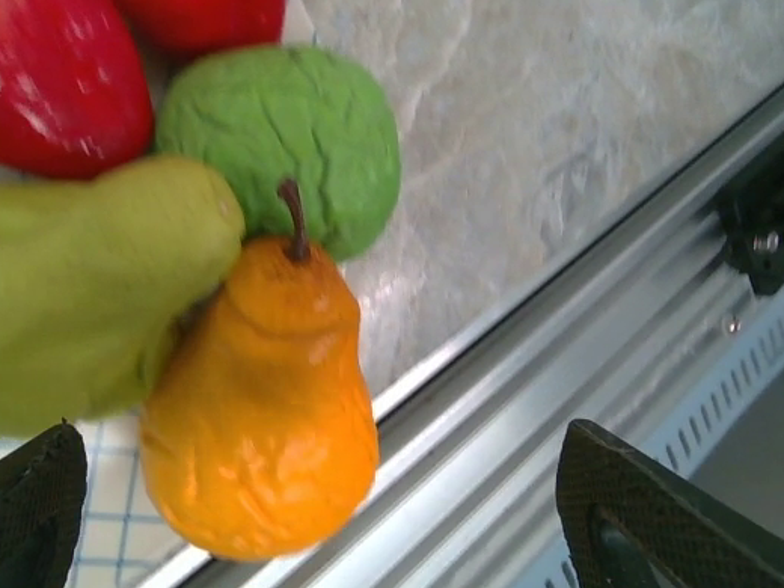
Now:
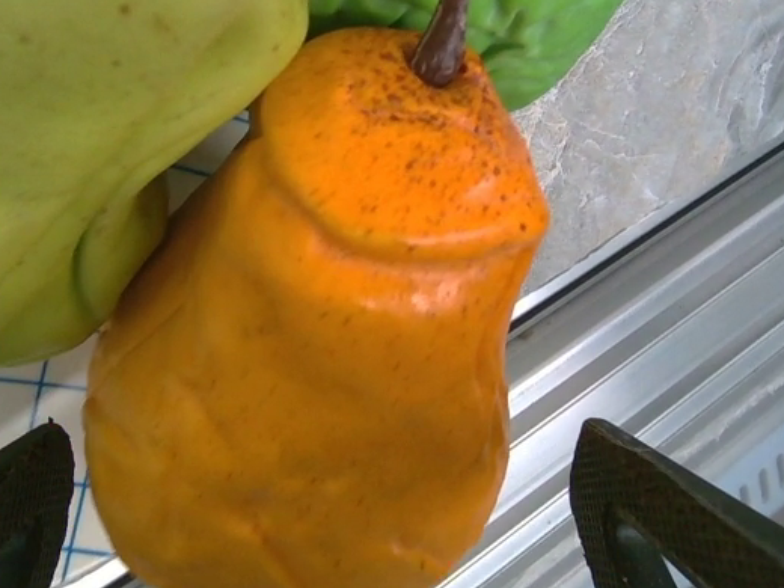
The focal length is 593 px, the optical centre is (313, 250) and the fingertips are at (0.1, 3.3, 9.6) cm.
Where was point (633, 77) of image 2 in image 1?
[465, 213]
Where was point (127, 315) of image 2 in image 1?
[162, 388]
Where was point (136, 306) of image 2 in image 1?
[168, 381]
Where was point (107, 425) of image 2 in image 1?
[156, 447]
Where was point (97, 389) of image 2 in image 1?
[147, 429]
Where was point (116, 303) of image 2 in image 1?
[157, 382]
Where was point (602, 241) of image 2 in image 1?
[465, 323]
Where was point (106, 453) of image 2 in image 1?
[157, 463]
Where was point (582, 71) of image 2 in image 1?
[429, 214]
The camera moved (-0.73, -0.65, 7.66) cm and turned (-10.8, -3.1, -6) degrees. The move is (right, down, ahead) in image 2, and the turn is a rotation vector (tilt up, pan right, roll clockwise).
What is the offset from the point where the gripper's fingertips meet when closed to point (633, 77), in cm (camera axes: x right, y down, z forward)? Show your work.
Match in image 1: (465, 213)
Lens distortion: small
Corrected for the turn = (465, 213) rotated by (10.8, 3.1, 6) degrees = (514, 116)
Parallax in x = 514 - 633 = -119 px
Pixels from centre = 514 - 313 = 201 px
Depth = (focal length * move right - pixels from centre * move ahead) / parallax = (593 * (-0.73) - 201 * 7.66) / (-119) = (-432.89 - 1539.66) / (-119) = -1972.55 / (-119) = 16.6 cm
Right of the camera: about 9.1 cm
Down from the camera: about -4.9 cm
From the fingertips = (right, down, depth) - fingertips = (9.1, -4.9, 16.6) - (0.1, 3.3, 9.6) = (9.0, -8.2, 7.0) cm
Is that point where the fingertips would close? no
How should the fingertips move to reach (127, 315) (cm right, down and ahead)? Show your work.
Match in image 1: (162, 388)
Lens distortion: small
Corrected for the turn = (162, 388) rotated by (10.8, 3.1, 6) degrees = (191, 259)
Parallax in x = 191 - 127 = 64 px
Pixels from centre = 191 - 313 = -122 px
Depth = (focal length * move right - pixels from centre * move ahead) / parallax = (593 * (-0.73) - (-122) * 7.66) / 64 = (-432.89 - (-934.52)) / 64 = 501.63 / 64 = 7.8 cm
Right of the camera = (x - centre x) * depth / focal length = (127 - 313) * 7.8 / 593 = -2.4 cm
Down from the camera = (y - centre y) * depth / focal length = (315 - 250) * 7.8 / 593 = 0.9 cm
From the fingertips = (right, down, depth) - fingertips = (-2.4, 0.9, 7.8) - (0.1, 3.3, 9.6) = (-2.5, -2.4, -1.8) cm
Is that point where the fingertips would close? no
